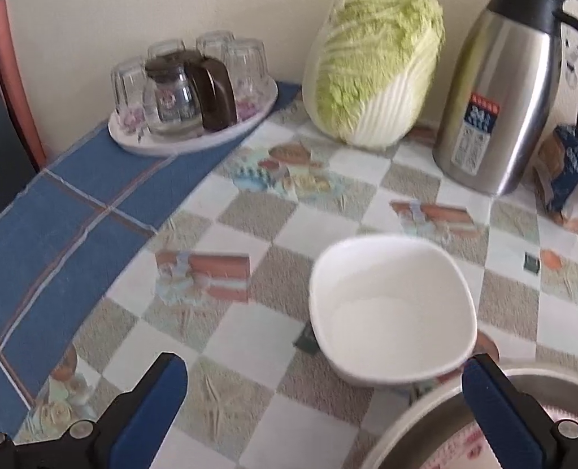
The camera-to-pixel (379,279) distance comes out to 0.264 metres.
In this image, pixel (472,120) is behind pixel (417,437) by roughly 0.172 metres.
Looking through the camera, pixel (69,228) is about 0.346 metres away.
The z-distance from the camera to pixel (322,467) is 0.191 metres.
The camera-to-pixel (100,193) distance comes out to 0.383 metres.
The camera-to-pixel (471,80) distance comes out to 0.305 metres.
